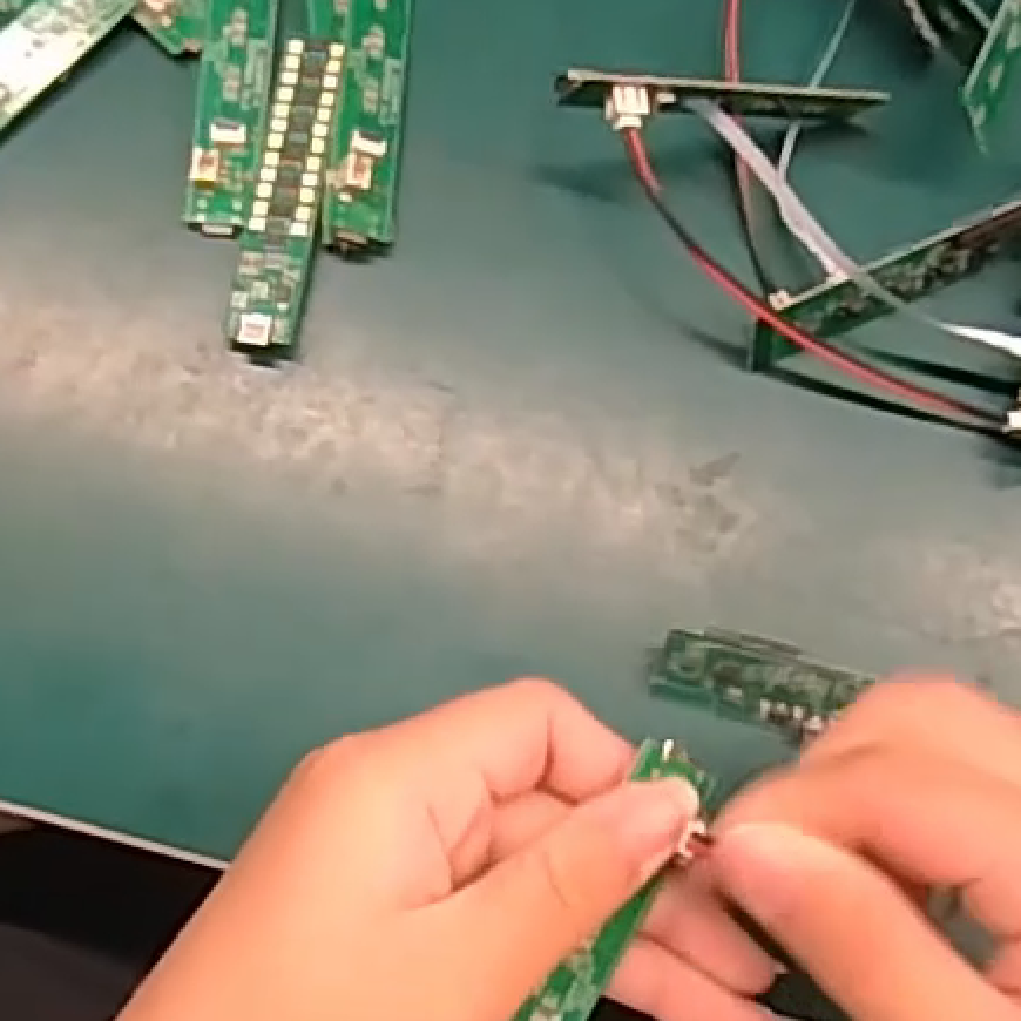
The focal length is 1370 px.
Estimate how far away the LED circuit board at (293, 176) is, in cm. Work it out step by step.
Edge pixels: (317, 38), (257, 353)
Actual size ≈ 8.0 cm
Size in the image = sqrt((317 - 257)^2 + (353 - 38)^2) = 321 px
Depth = focal length * actual size / size in the image = 1370 * 8.0 / 321 = 34.1 cm
